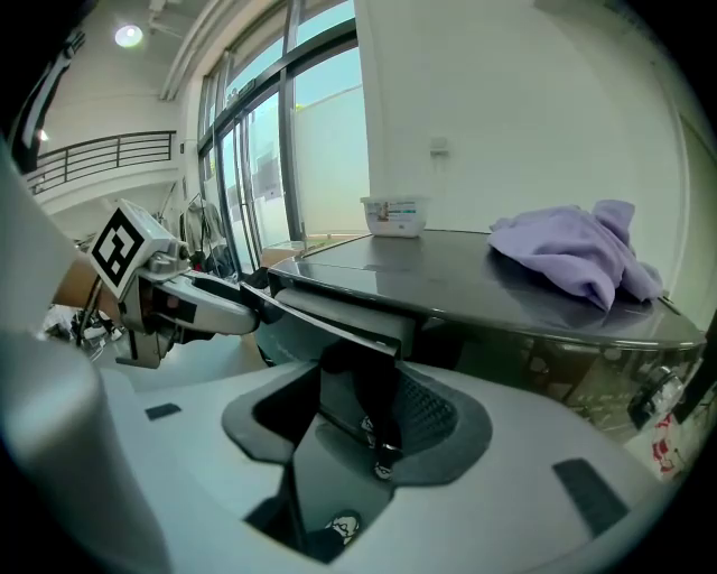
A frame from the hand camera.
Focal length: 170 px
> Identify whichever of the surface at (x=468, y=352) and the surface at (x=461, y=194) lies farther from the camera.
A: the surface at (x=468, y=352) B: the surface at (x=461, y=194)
B
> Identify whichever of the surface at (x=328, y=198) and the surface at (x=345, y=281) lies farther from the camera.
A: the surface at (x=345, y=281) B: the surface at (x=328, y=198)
B
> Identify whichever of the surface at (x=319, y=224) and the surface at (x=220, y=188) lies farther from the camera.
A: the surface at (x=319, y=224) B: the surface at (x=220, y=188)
B
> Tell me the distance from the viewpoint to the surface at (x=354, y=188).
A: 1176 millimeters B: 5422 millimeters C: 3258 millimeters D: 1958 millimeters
A
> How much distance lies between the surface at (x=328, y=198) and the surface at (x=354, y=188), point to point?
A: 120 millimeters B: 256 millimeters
B
